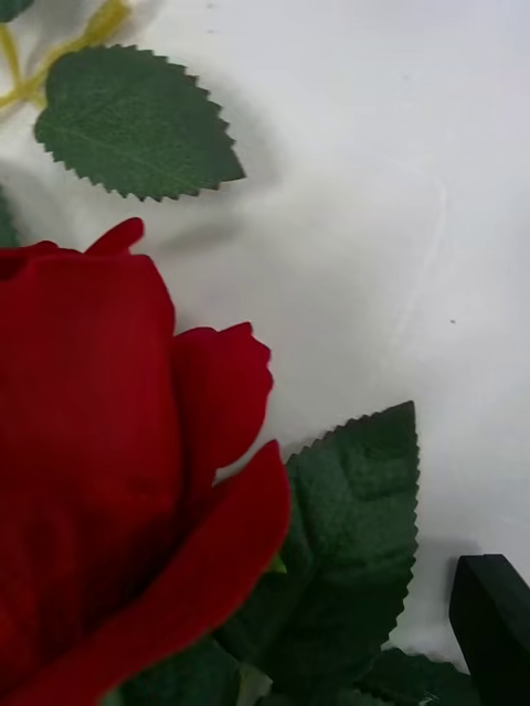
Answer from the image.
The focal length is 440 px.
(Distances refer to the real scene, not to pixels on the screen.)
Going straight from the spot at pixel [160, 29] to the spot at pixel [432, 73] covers 55 millimetres.
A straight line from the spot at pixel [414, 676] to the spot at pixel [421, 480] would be 51 millimetres long.
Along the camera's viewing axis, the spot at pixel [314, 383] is 97 millimetres out.
